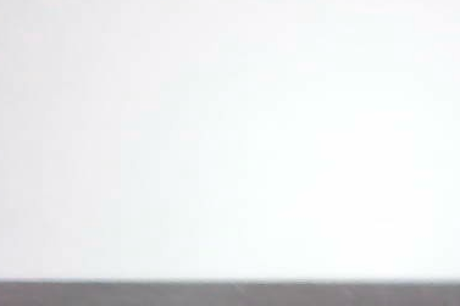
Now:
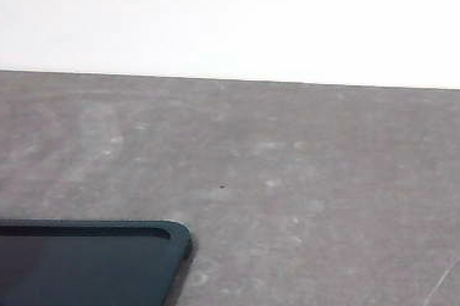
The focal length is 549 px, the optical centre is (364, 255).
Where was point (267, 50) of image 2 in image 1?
[280, 255]
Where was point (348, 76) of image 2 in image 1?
[352, 274]
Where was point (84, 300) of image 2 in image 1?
out of view
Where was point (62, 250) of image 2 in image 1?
out of view
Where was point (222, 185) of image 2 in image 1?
out of view
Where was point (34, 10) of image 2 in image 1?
[78, 231]
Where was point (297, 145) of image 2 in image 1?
out of view
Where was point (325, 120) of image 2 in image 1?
out of view
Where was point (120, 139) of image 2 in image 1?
out of view
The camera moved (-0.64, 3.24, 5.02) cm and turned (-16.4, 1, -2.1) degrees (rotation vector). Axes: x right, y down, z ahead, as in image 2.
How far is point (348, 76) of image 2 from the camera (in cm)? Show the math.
In image 1: (352, 274)
Lens distortion: small
Corrected for the turn = (352, 274) rotated by (16.4, -1, 2.1) degrees = (344, 113)
Parallax in y = 113 - 76 = 37 px
Pixels from centre = 113 - 255 = -142 px
Depth = (focal length * move down - pixels from centre * move ahead) / parallax = (549 * 3.24 - (-142) * 5.02) / 37 = (1778.76 - (-712.84)) / 37 = 2491.6 / 37 = 67.3 cm
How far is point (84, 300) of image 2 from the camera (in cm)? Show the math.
In image 1: out of view, so can't triangulate
Estimated depth ≈ 31.5 cm
